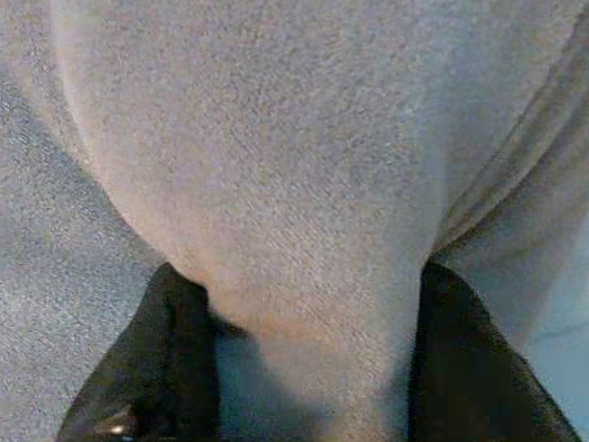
Operator: How far away does the spot at pixel (140, 203) sit from the point where this was shot, in cm? Number only.
Robot: 7.6
Operator: Of the two, the spot at pixel (311, 226) and the spot at pixel (20, 164), which one is farther back?
Robot: spot at pixel (20, 164)
Operator: Straight-line distance, the spot at pixel (311, 226) to the spot at pixel (336, 106), in cm? Number only.
Robot: 1.4
Operator: What's the distance to the spot at pixel (175, 37) from the camera position, in cm? Number only.
Robot: 6.2
Operator: Give the depth of the spot at pixel (152, 107) relative to the camera. In cm, please. Number only.
Robot: 6.5
Operator: If I drew a straight line from the spot at pixel (175, 37) to the spot at pixel (152, 107), how long would it be, in cm? Number only.
Robot: 0.9
Operator: What's the distance to the spot at pixel (336, 106) from the camera position, in cm? Number only.
Robot: 6.0
